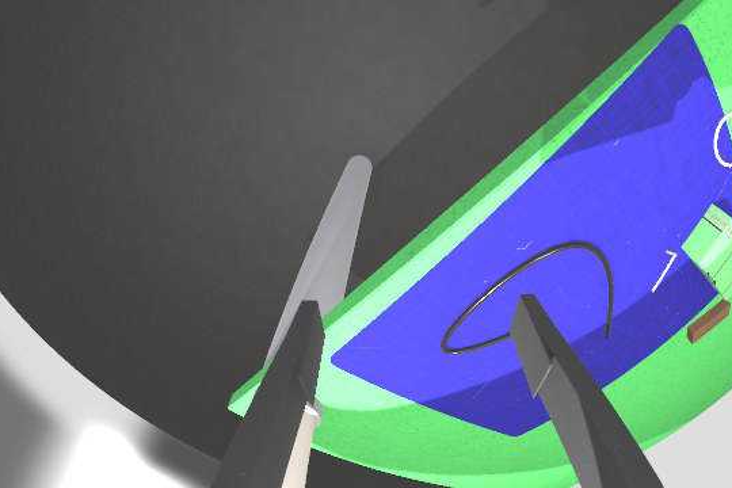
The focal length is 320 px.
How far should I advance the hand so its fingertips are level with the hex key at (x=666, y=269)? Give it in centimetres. 10.3 centimetres.
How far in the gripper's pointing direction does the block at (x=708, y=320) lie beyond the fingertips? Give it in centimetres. 8.8 centimetres.
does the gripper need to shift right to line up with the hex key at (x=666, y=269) Yes.
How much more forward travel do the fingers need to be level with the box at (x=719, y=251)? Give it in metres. 0.073 metres.
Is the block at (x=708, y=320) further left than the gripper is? No.
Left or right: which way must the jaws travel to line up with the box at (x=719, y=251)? Right.
